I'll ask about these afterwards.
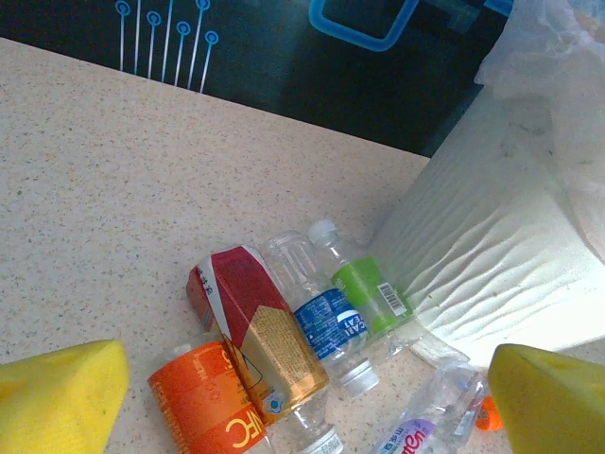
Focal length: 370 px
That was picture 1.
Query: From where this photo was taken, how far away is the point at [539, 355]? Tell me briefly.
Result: 3.2 in.
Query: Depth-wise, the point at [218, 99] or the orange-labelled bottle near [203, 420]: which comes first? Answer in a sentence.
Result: The orange-labelled bottle near [203, 420] is nearer.
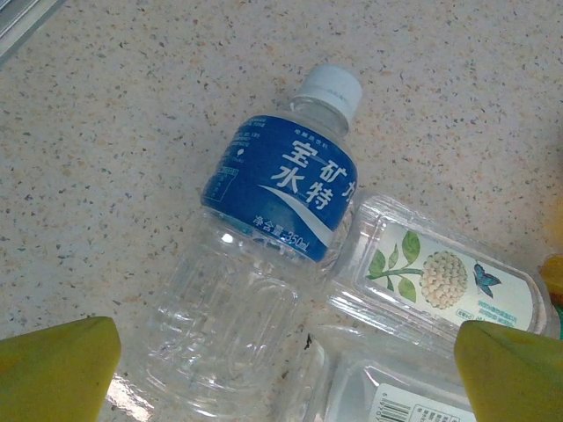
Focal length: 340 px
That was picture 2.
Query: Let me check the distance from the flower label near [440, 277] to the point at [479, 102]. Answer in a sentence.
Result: It comes to 5.5 in.
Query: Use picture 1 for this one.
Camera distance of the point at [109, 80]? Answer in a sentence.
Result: Its depth is about 19.3 in.
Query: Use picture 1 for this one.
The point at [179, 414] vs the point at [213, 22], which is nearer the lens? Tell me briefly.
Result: Should be the point at [179, 414].
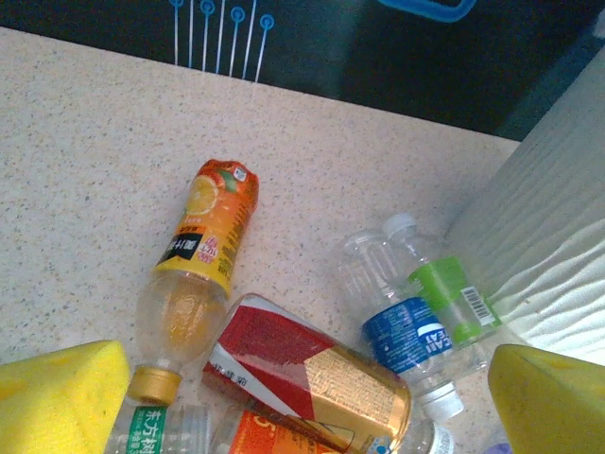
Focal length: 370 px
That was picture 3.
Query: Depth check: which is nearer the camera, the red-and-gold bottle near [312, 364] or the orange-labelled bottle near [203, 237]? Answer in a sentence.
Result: The red-and-gold bottle is closer.
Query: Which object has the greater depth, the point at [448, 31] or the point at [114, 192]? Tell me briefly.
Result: The point at [448, 31], by depth.
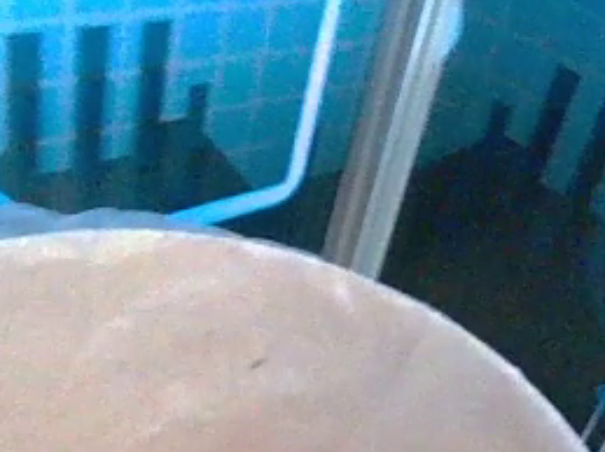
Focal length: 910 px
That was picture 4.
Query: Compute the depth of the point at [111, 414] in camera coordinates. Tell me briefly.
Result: Somewhere near 14.9 in.
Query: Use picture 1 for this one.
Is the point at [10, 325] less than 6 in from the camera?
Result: No.
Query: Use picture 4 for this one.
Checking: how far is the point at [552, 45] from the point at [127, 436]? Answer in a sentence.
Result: I get 16.6 in.
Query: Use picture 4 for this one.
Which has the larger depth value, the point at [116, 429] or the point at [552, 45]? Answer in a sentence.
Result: The point at [552, 45] is the farther one.
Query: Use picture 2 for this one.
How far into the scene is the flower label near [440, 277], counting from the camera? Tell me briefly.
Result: 5.8 in from the camera.
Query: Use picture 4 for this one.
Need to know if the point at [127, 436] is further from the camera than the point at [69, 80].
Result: No.
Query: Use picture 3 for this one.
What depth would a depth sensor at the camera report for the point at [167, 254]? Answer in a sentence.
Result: It's 10.9 in away.
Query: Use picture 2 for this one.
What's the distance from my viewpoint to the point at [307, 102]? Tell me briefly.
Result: About 6.4 in from the camera.
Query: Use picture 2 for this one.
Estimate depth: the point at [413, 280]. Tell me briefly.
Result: 5.7 in.
